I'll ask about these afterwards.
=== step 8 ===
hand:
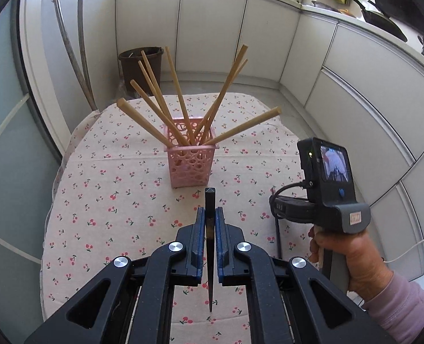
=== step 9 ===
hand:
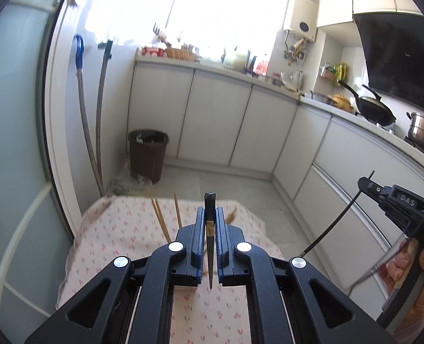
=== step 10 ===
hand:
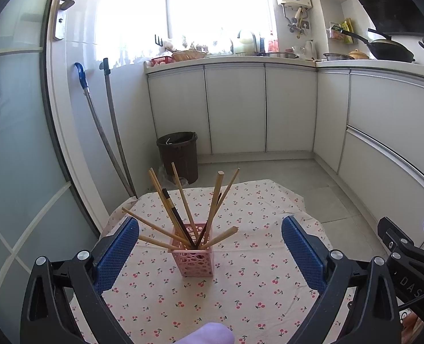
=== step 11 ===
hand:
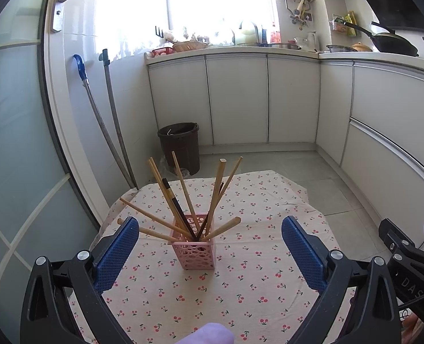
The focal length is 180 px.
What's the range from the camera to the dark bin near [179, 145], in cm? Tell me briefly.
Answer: Approximately 100.6 centimeters.
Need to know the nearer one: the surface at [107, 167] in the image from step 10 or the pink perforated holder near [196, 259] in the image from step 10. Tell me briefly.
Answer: That would be the pink perforated holder near [196, 259] in the image from step 10.
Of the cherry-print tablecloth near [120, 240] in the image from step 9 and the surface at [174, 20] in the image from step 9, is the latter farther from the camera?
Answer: yep
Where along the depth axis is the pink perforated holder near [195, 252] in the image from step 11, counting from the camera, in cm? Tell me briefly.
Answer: Roughly 28.6 centimeters.
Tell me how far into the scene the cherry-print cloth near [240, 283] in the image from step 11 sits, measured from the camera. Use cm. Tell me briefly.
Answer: I'd estimate 29.0 centimeters.
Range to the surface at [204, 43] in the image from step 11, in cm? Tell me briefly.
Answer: Looks like 107.7 centimeters.
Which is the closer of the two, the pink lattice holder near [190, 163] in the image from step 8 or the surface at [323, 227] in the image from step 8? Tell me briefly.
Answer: The nearer one is the surface at [323, 227] in the image from step 8.
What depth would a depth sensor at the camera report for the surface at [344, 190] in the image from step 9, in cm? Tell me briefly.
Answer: Close to 71.7 centimeters.
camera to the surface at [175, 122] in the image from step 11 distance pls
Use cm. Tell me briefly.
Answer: Around 122.3 centimeters.
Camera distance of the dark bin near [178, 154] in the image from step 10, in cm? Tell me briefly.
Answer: Its depth is about 102.2 centimeters.
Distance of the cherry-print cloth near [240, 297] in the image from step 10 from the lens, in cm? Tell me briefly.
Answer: About 27.5 centimeters.
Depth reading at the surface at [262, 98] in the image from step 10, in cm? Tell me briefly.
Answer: Estimated at 109.5 centimeters.
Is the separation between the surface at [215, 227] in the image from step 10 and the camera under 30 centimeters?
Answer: nope
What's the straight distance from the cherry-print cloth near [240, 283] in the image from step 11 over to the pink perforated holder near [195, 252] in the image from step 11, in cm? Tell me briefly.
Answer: Roughly 11.2 centimeters in a straight line.
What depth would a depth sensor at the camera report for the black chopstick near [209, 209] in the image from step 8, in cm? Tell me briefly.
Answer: About 12.5 centimeters from the camera.
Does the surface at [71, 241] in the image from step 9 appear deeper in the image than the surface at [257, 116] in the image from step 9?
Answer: nope
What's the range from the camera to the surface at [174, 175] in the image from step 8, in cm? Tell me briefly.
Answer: It's 28.4 centimeters away.
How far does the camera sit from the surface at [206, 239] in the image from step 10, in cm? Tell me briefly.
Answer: The depth is 31.3 centimeters.
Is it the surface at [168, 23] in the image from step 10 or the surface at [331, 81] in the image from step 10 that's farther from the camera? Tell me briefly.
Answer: I think the surface at [168, 23] in the image from step 10.
